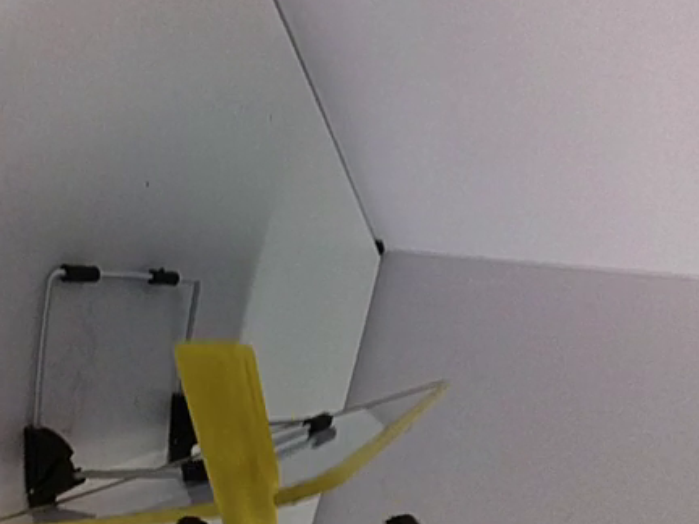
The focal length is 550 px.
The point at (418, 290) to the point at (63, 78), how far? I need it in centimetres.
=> 77.9 centimetres
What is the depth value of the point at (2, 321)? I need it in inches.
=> 10.4 inches
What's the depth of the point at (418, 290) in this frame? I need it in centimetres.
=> 99.2 centimetres
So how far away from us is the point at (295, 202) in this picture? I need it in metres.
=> 0.625 metres
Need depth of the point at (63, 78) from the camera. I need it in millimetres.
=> 289 millimetres
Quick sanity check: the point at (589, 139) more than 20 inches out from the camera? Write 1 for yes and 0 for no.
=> 1
